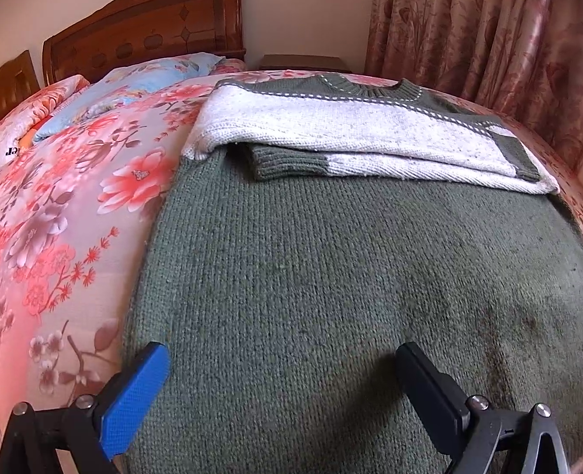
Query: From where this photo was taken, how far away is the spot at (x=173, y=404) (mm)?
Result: It's about 88 millimeters away.
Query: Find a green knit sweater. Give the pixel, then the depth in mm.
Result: (x=349, y=276), 130 millimeters
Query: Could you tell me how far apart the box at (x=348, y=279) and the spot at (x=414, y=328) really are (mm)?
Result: I don't see the box anywhere in the frame.
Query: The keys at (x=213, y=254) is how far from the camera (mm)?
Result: I'd need a view that shows the keys, and this one doesn't.
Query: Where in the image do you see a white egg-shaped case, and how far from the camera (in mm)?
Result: This photo doesn't show any white egg-shaped case.
